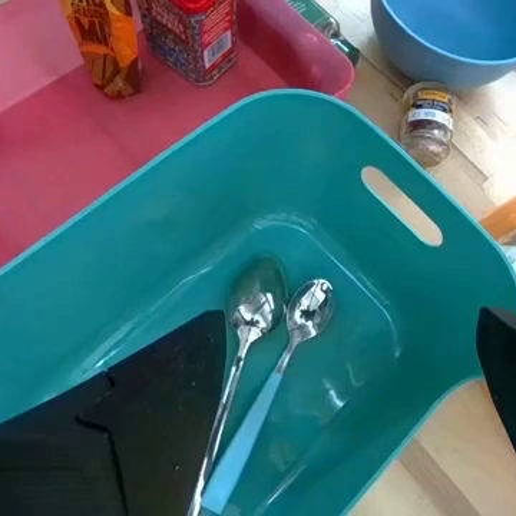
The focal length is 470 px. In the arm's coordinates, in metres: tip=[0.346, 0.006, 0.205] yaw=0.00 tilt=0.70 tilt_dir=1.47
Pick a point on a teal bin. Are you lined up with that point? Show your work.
Teal bin: at (336, 188)
Spot straight below the gripper: (308, 390)
Offset right in the image: about 0.013 m
Offset up in the image: about 0.120 m
Image right, in the arm's axes = (cos(yaw), sin(yaw)) = (cos(0.00), sin(0.00)) = (1.000, 0.000)
Image up, in the arm's axes = (-sin(yaw), cos(yaw)) = (0.000, 1.000)
Move = offset right * image right + offset up * image up = 0.013 * (1.000, 0.000) + 0.120 * (0.000, 1.000) = (0.013, 0.120) m
New position = tip + move = (0.346, 0.006) + (0.013, 0.120) = (0.359, 0.126) m
Length of the move = sqrt(0.013^2 + 0.120^2) = 0.121 m
Lined up (within 0.02 m)? 0.121 >= 0.02, so no
